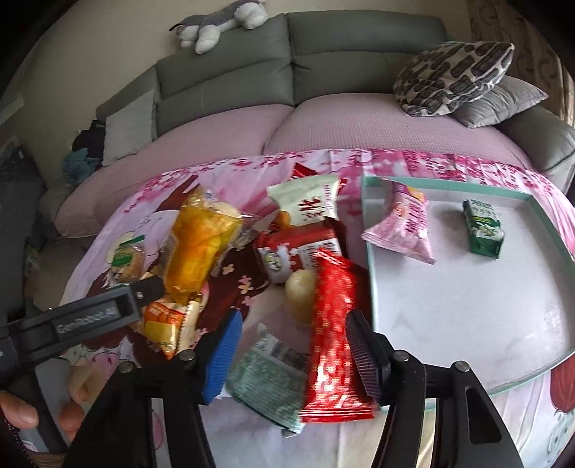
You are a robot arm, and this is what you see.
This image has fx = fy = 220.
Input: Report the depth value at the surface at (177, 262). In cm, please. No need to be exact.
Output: 18 cm.
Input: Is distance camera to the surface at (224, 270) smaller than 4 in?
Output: Nope.
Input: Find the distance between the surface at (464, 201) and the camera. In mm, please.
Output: 200 mm.
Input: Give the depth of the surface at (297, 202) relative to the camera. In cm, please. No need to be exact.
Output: 19 cm.
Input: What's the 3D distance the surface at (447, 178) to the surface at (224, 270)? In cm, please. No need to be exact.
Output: 34 cm.
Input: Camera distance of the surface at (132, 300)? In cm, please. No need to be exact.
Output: 10 cm.
